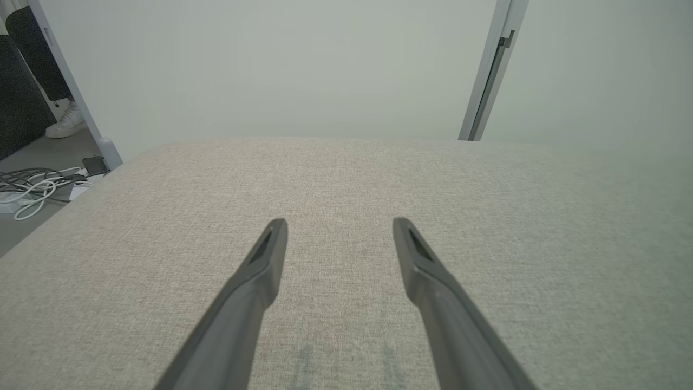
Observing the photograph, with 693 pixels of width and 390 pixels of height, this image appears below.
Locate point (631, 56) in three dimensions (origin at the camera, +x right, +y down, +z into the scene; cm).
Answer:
(64.7, -34.5, 56.2)

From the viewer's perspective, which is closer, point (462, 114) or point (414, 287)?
point (414, 287)

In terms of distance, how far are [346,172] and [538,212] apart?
19.7cm

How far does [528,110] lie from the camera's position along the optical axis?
654 mm

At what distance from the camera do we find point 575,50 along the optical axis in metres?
0.567

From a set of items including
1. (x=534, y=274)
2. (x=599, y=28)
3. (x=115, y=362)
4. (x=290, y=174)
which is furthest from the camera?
(x=599, y=28)

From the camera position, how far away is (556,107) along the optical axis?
643 mm

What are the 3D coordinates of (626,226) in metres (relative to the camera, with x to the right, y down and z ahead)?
(0.262, 0.018, 0.237)

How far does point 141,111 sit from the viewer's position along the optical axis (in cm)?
64.5

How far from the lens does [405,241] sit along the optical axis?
3.49 inches

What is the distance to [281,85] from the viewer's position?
2.007 ft

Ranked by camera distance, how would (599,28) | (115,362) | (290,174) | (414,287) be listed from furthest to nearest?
1. (599,28)
2. (290,174)
3. (115,362)
4. (414,287)

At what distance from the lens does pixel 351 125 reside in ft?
2.199

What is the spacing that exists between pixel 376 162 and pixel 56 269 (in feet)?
1.044

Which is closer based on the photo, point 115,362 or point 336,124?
point 115,362

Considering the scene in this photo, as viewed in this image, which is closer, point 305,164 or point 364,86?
point 305,164

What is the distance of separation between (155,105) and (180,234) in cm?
59.4

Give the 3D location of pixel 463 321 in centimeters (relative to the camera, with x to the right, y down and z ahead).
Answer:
(2.7, 2.7, 6.2)

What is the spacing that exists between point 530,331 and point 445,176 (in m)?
0.179

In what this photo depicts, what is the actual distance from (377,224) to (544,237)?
143 millimetres

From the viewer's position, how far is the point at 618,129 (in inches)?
26.01

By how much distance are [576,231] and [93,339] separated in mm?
373

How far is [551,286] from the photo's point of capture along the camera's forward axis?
18.5 centimetres
